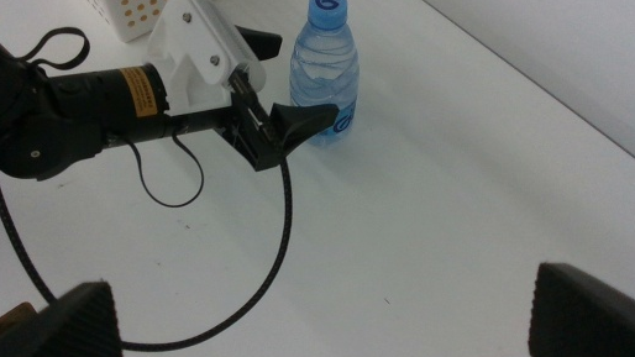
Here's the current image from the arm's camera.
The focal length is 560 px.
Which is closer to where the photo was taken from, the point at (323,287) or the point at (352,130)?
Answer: point at (323,287)
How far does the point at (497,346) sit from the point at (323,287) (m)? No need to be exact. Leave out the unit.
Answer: 0.15
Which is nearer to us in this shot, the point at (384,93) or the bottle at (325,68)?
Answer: bottle at (325,68)
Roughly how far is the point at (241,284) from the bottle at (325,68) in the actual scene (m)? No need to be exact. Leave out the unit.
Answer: 0.20
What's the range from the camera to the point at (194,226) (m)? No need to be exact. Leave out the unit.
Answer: 0.51
